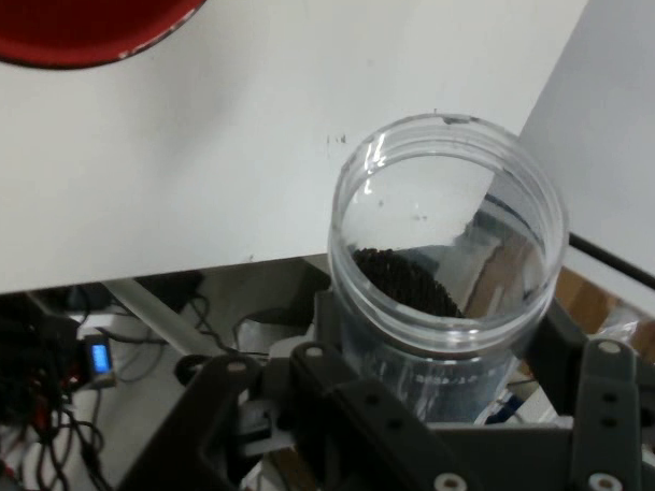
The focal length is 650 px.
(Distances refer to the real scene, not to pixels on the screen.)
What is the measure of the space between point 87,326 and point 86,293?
74 millimetres

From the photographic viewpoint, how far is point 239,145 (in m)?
0.412

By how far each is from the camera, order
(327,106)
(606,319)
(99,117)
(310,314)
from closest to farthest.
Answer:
(99,117) < (327,106) < (606,319) < (310,314)

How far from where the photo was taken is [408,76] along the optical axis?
1.739 ft

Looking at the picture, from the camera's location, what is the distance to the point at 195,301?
1317 mm

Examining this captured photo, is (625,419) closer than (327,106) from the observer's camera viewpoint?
Yes

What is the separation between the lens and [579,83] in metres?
1.043

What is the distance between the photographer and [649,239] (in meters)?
1.061

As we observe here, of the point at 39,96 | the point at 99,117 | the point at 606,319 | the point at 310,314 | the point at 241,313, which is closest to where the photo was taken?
the point at 39,96

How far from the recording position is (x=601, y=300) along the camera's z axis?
123.1cm

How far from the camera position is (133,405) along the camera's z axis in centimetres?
138.5

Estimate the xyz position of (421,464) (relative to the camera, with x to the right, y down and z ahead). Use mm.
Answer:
(14, 33, 97)

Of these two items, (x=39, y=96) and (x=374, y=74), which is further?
(x=374, y=74)

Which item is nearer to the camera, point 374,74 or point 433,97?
point 374,74

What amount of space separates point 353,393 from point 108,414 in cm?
133.8

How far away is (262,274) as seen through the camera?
4.810ft

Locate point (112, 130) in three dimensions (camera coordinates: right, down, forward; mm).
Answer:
(-109, -58, 332)

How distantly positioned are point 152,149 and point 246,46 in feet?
0.266

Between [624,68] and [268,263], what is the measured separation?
80.9cm

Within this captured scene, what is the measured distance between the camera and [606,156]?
3.465 feet

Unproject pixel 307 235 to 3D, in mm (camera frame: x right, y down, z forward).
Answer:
(-17, -8, 534)

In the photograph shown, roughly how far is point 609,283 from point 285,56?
0.883 m

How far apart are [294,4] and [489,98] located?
0.347 meters
